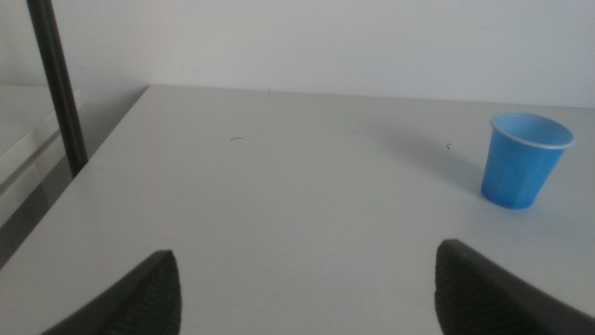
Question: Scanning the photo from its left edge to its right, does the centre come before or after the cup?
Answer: Before

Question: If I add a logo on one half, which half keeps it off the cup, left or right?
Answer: Left

